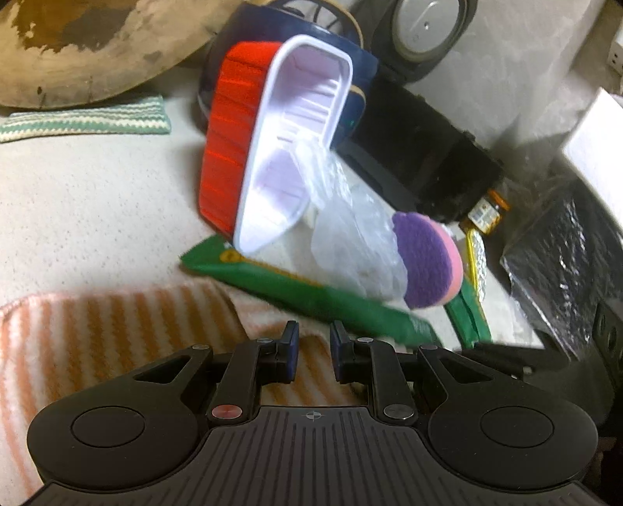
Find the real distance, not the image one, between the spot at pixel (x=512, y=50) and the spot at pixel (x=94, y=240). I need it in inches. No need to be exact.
Somewhere around 34 inches.

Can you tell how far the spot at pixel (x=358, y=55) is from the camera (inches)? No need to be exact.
Depth: 10 inches.

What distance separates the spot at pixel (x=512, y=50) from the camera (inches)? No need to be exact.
Close to 17 inches.

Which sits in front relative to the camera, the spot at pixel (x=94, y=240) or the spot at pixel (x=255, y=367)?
The spot at pixel (x=255, y=367) is closer to the camera.

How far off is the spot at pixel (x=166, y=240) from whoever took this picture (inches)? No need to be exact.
Somewhere near 8 inches.

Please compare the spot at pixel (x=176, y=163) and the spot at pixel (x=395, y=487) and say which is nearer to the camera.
Pretty sure it's the spot at pixel (x=395, y=487).

